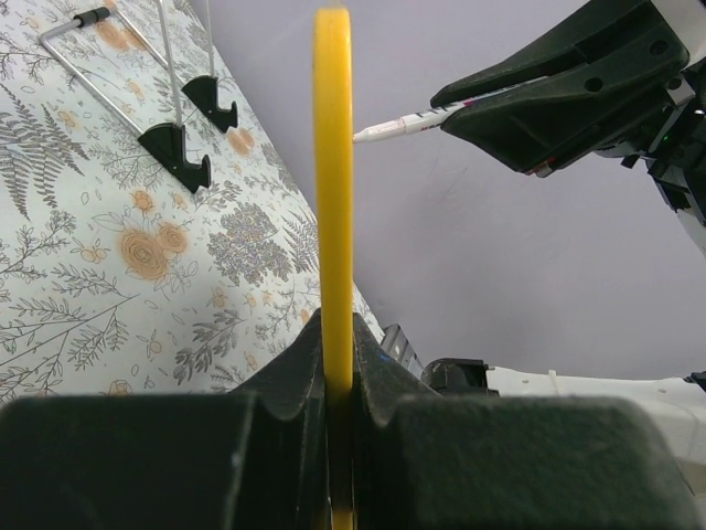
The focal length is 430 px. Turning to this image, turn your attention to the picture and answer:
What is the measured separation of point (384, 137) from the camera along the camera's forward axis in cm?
22.9

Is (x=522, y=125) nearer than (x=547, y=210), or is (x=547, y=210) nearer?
(x=522, y=125)

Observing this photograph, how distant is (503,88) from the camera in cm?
24.0

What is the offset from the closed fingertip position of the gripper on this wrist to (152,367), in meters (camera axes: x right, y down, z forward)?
(-0.130, 0.049, 0.145)

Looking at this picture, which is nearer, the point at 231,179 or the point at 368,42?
the point at 231,179

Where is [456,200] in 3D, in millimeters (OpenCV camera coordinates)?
(173, -106, 668)

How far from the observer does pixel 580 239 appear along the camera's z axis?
638 mm

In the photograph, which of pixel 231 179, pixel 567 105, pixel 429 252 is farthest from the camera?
pixel 429 252

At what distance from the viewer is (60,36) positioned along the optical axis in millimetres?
373

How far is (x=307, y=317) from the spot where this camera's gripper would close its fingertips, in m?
0.366

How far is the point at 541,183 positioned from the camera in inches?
24.81

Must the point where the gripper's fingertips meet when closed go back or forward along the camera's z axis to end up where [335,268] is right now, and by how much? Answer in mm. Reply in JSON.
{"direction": "back", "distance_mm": 75}

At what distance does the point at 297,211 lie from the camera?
2.079 feet

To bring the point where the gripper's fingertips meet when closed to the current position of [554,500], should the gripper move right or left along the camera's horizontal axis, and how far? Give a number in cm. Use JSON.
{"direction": "right", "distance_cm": 1.6}

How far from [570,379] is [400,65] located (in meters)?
0.484

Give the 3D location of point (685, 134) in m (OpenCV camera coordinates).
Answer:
(0.240, -0.095, 0.300)

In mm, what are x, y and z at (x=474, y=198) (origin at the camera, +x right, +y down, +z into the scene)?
(199, -108, 660)

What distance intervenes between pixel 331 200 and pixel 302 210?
1.946 feet

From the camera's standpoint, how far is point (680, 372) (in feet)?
2.143

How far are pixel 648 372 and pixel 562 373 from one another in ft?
0.409

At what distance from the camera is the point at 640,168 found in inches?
23.27

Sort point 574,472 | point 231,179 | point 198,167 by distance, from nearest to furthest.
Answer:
point 574,472 < point 198,167 < point 231,179

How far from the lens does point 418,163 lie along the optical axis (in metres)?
0.668

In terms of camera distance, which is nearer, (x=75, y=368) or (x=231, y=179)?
(x=75, y=368)

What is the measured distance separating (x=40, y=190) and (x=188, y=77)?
0.317m

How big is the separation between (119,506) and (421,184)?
0.676 m

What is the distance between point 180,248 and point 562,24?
1.056 feet
